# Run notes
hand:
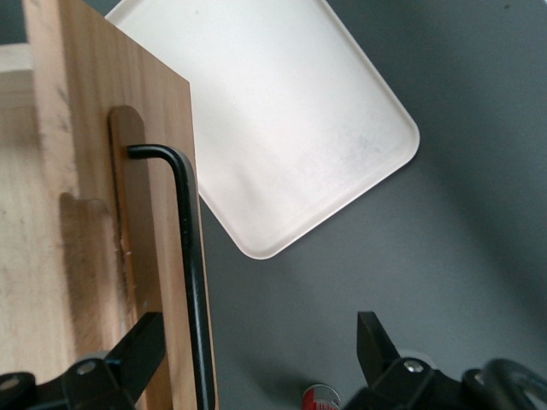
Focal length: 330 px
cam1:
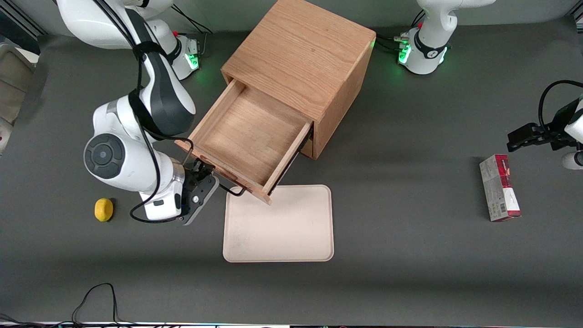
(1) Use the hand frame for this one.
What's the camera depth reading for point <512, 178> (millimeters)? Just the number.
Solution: 396
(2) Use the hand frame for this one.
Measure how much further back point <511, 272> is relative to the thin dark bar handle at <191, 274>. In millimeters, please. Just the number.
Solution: 252
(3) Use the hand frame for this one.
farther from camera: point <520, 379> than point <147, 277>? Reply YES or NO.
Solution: NO
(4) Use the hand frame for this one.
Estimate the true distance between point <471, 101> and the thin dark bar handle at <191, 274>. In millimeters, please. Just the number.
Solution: 395
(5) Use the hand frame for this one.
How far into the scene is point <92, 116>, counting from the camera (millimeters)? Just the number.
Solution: 135
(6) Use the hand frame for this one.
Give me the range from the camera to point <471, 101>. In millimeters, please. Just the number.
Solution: 392
